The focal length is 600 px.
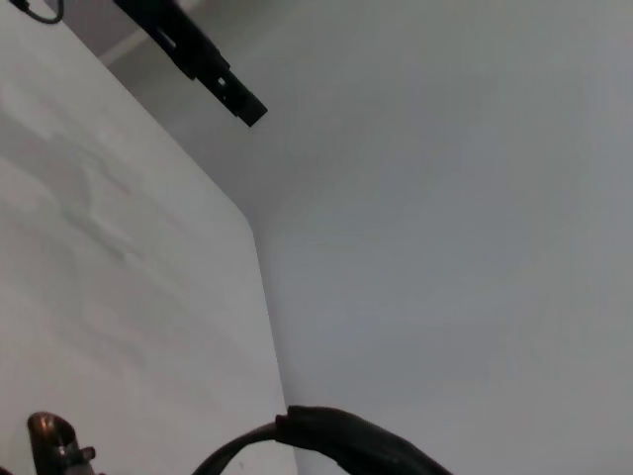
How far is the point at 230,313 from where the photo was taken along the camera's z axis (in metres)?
0.577

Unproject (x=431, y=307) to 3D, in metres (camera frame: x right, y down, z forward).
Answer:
(0.104, 0.065, 0.572)

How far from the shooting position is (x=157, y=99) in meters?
1.146

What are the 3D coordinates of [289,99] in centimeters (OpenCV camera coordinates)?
(-5.2, -21.4, 92.0)

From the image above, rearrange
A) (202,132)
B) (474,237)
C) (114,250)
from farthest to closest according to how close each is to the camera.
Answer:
(202,132)
(474,237)
(114,250)

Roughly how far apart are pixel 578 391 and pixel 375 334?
19.1 centimetres

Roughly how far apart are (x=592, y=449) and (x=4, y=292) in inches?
15.71

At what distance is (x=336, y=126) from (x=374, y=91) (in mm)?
71

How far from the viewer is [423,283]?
0.592 m

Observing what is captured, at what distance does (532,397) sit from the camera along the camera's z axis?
0.477 meters

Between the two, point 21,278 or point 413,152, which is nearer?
point 21,278

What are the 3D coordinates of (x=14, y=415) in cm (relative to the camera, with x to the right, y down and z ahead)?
(-14.7, 8.4, 28.7)

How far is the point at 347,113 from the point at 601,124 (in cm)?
33.5

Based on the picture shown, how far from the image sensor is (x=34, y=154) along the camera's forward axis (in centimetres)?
41.4

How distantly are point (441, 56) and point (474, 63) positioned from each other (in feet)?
0.185

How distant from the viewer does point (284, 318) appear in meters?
0.658

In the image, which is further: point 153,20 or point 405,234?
point 405,234

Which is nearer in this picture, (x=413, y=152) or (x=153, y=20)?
(x=153, y=20)

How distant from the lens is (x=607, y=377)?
1.504 ft

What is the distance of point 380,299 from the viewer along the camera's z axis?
0.607 m

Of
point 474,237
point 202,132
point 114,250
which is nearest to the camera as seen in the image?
point 114,250

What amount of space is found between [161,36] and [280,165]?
461 mm

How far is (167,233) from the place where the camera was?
0.539 metres
